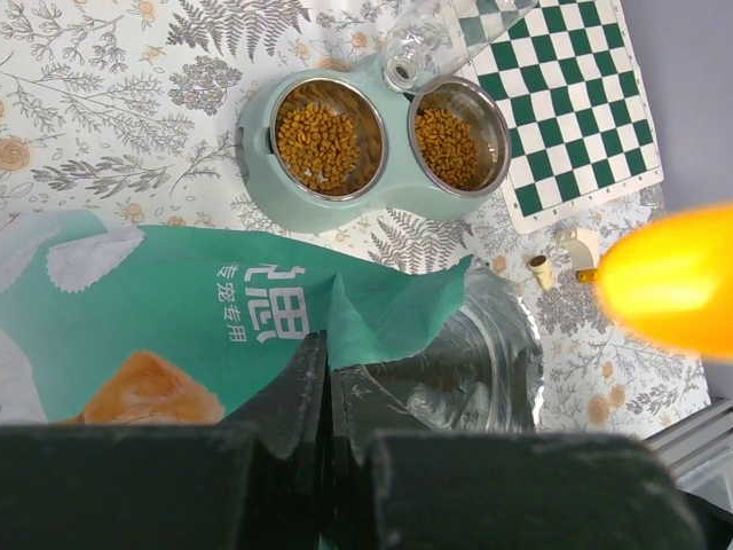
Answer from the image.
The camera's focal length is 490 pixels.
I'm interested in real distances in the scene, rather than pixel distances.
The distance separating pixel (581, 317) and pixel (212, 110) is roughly 20 inches.
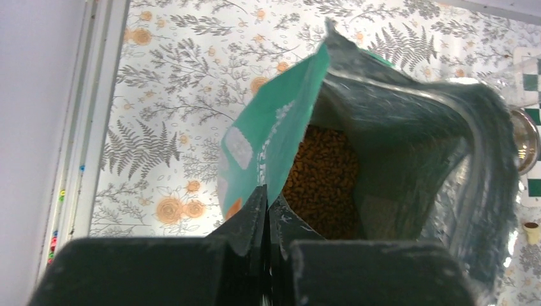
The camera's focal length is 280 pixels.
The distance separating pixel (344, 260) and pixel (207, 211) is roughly 18 inches.
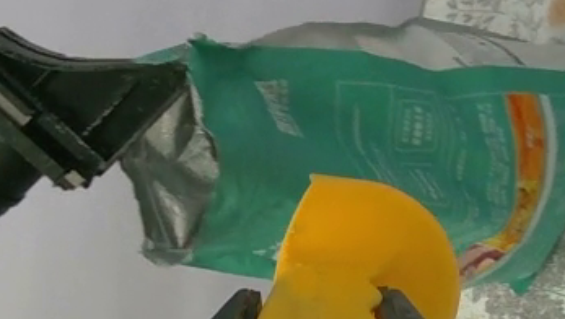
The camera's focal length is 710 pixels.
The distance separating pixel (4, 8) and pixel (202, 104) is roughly 19 inches.
